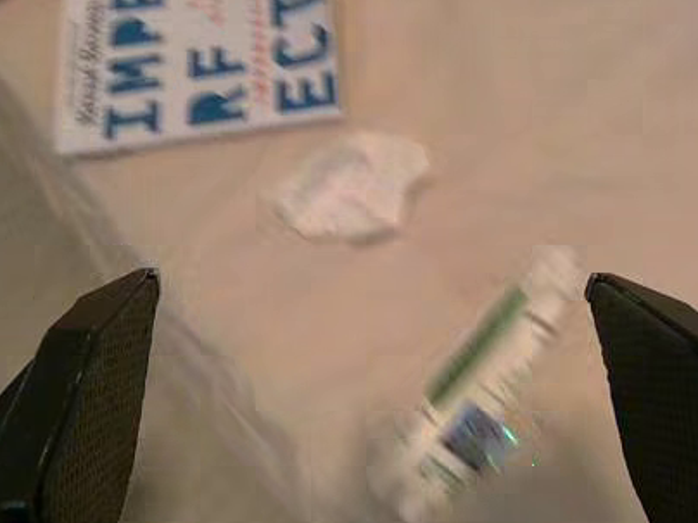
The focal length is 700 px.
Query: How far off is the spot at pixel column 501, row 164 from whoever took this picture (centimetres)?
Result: Close to 37.6 centimetres.
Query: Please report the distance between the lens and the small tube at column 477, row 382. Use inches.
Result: 12.2 inches or so.
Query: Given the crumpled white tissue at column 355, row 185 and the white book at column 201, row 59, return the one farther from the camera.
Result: The white book is farther.
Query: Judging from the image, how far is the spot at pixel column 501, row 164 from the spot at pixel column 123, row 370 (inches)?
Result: Somewhere around 12.3 inches.
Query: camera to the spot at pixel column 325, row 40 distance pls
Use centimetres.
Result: Its depth is about 42.7 centimetres.
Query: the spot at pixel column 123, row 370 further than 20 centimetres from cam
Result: Nope.
